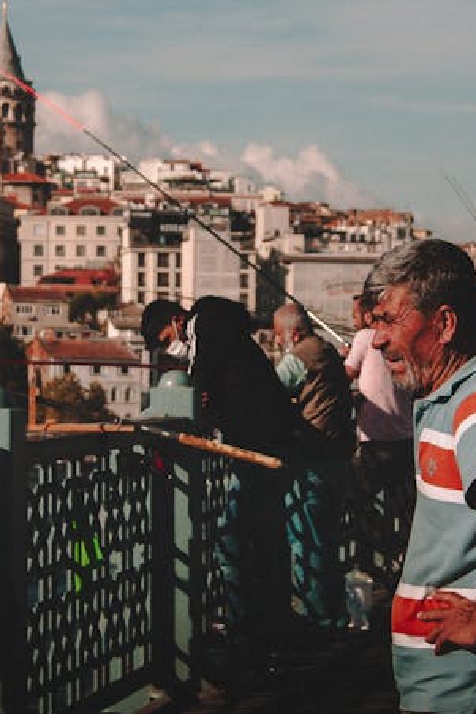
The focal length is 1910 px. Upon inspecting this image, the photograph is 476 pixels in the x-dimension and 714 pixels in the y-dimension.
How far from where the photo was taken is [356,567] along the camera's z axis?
9434mm

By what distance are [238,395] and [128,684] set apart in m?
1.44

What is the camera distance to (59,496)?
555cm

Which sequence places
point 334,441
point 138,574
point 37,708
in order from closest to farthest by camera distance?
point 37,708 → point 138,574 → point 334,441

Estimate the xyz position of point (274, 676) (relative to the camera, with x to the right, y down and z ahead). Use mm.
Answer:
(133, 1173, 7032)

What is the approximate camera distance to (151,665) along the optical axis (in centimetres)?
651

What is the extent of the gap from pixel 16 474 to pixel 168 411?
1923 mm

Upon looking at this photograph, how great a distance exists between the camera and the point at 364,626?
27.4 feet

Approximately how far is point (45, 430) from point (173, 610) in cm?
106

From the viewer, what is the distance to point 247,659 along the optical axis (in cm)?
712

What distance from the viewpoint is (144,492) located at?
6413 millimetres

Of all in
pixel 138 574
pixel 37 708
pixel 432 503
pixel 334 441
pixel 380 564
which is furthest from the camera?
pixel 380 564

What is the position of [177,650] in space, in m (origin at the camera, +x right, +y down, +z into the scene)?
(-0.21, 1.02, 6.68)

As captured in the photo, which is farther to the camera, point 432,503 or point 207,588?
point 207,588

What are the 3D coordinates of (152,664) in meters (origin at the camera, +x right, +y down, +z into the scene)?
(-0.29, 1.05, 6.53)

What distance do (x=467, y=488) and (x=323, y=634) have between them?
4.84 m

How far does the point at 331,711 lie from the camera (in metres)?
6.43

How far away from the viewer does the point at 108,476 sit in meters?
5.98

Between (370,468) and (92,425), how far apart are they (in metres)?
3.83

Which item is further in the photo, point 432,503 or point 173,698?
point 173,698

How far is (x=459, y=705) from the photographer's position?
10.6 ft

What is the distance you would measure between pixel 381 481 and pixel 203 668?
111 inches

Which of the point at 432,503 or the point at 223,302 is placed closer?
the point at 432,503
